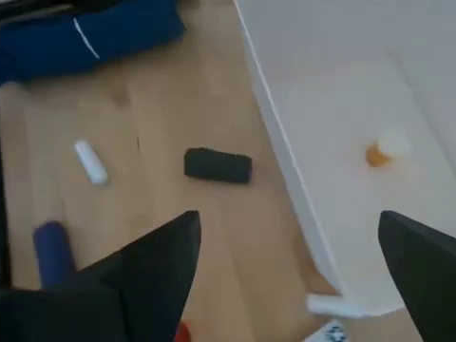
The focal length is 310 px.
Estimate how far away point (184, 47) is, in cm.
56.4
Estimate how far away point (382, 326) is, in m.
0.437
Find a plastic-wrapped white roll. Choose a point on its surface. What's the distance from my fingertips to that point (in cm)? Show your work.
Where the fingertips would meet: pixel (288, 223), depth ≈ 10.9 cm
Plastic-wrapped white roll: pixel (86, 156), depth ≈ 48.9 cm
Ahead = object depth - fingertip depth = 48.9 - 10.9 = 38.0 cm
Right of the fingertips ≈ -28.6 cm
Down from the fingertips ≈ -4.3 cm
Distance = √(ahead² + right² + down²) = √(38.0² + (-28.6)² + (-4.3)²) = 47.8 cm
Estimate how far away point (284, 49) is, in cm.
48.7
